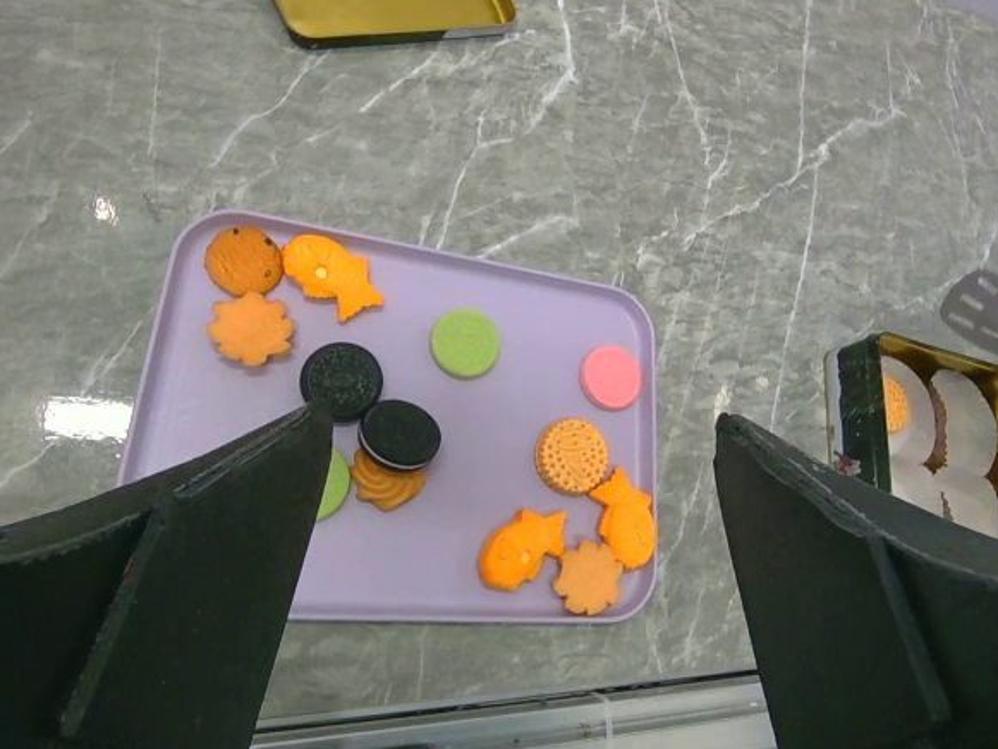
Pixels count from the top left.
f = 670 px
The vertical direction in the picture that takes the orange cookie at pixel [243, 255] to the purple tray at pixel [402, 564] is down.
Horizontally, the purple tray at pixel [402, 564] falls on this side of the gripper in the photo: left
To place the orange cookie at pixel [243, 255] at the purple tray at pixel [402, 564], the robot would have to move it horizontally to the right in the image.
